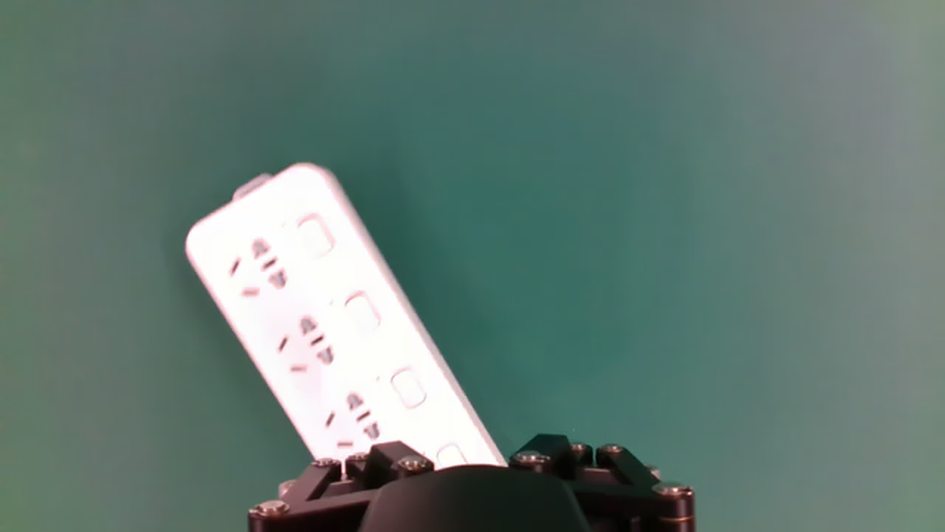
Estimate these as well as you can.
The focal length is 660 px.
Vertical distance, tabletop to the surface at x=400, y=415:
1.0 inches
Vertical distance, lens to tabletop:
13.4 inches
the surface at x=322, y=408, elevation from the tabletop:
1.0 inches
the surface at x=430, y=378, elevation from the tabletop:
1.0 inches
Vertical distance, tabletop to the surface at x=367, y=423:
1.0 inches
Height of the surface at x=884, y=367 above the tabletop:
0.0 inches
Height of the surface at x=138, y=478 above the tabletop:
0.0 inches
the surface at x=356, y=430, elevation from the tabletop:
1.0 inches
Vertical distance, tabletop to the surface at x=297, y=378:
1.0 inches
